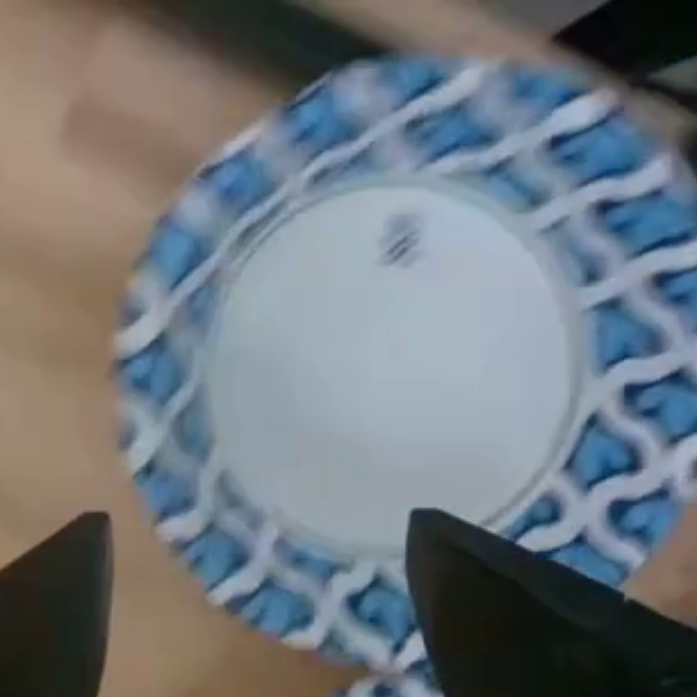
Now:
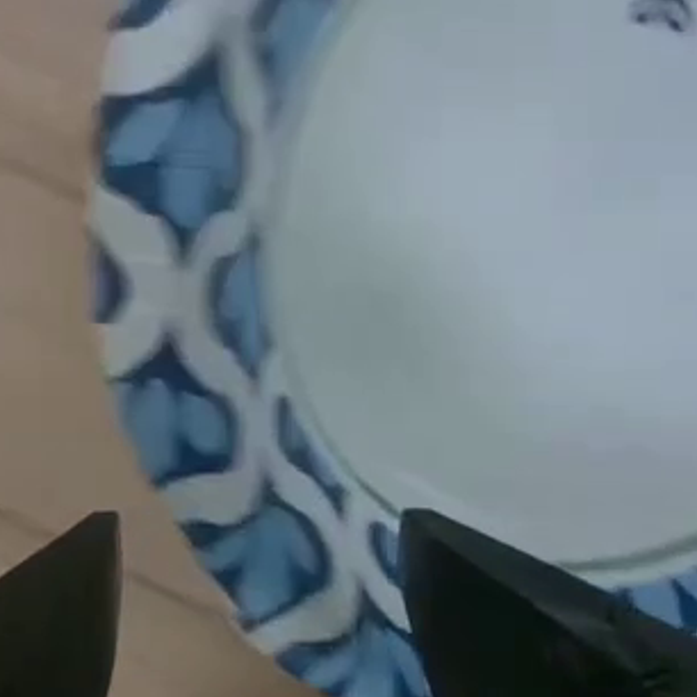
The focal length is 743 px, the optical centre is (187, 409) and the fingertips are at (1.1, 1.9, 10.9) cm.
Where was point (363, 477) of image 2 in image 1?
[265, 504]
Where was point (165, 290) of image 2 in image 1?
[153, 433]
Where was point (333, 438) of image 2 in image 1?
[247, 486]
